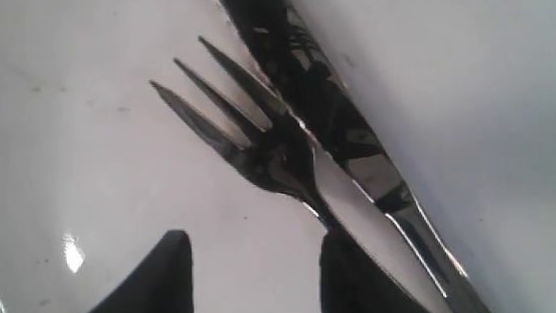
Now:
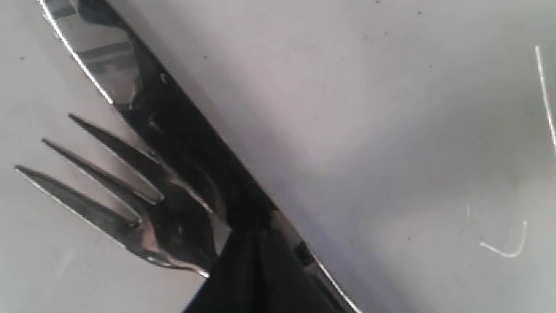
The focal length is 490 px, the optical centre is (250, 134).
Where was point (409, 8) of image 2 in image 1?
out of view
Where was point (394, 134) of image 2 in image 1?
out of view
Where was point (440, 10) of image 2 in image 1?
out of view
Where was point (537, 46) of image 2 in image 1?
out of view
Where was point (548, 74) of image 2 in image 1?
out of view
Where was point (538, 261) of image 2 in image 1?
out of view
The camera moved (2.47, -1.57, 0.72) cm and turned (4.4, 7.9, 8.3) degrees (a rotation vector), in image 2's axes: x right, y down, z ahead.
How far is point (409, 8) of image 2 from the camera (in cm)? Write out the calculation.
In image 1: out of view, so can't triangulate
Estimated depth ≈ 13.3 cm
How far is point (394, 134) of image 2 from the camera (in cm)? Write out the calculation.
In image 1: out of view, so can't triangulate
Estimated depth ≈ 13.9 cm
